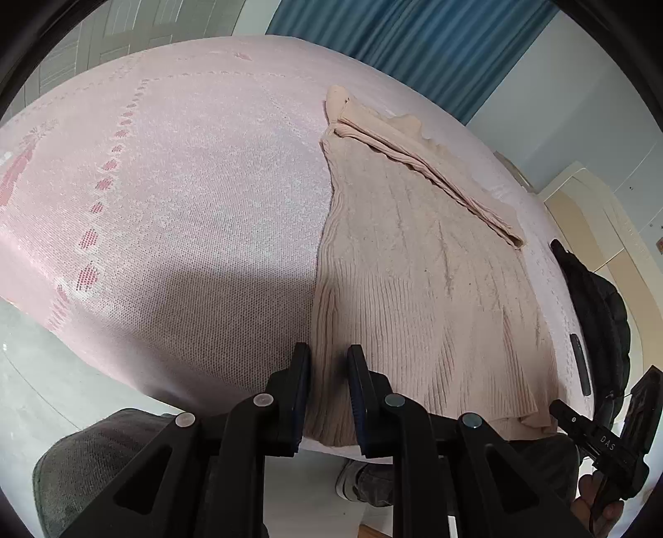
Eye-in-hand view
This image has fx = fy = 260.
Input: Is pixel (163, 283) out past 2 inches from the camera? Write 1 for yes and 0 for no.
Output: 1
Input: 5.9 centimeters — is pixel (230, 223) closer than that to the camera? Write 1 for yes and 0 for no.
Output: 0
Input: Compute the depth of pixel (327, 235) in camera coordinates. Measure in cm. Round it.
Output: 17 centimeters
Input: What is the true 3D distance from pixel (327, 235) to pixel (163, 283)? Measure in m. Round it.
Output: 0.11 meters
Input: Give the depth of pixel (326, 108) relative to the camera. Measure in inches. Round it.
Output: 12 inches
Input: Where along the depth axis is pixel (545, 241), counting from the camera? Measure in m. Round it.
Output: 0.65 meters
